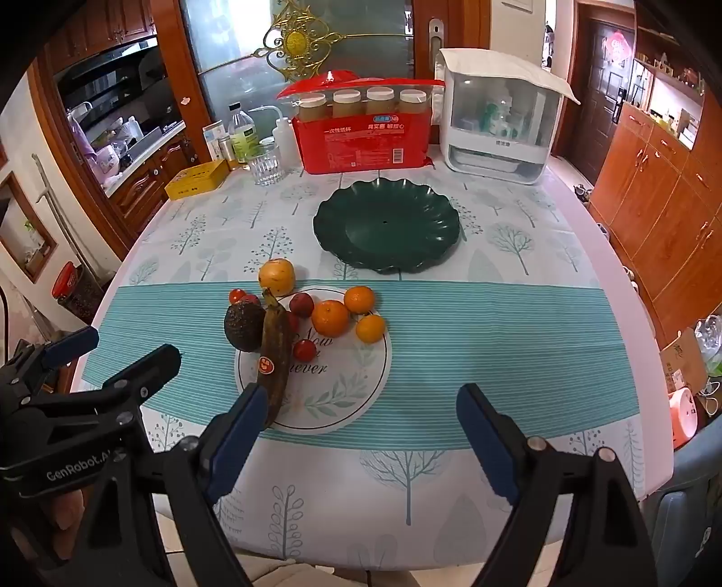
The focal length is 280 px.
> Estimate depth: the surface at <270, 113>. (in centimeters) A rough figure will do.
55 centimeters
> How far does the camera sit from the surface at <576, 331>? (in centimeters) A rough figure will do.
32 centimeters
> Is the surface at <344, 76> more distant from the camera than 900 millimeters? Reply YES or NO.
NO
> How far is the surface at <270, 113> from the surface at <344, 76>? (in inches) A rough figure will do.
10 inches
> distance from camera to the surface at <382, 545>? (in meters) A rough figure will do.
0.21 meters
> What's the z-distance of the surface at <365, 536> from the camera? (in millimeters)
217 millimeters
